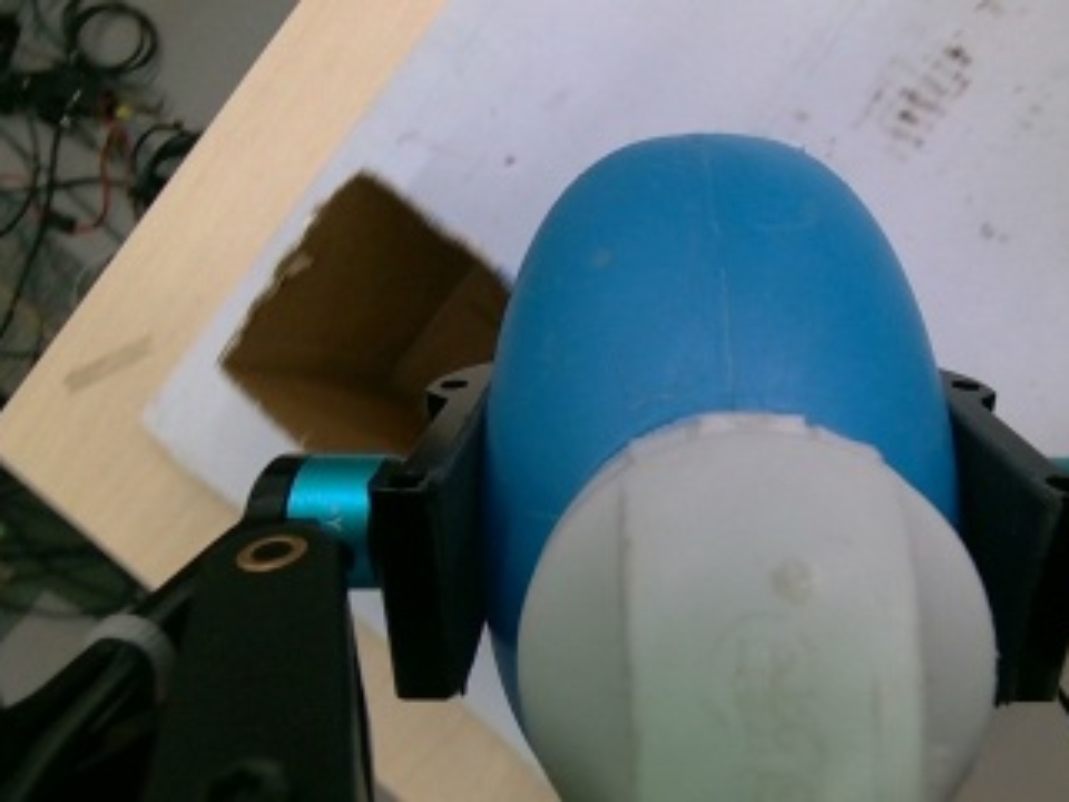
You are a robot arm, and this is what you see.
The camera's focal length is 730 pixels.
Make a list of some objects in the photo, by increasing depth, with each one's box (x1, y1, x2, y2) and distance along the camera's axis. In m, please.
brown cardboard box: [224, 177, 508, 454]; 0.358 m
black cable: [130, 124, 200, 217]; 1.101 m

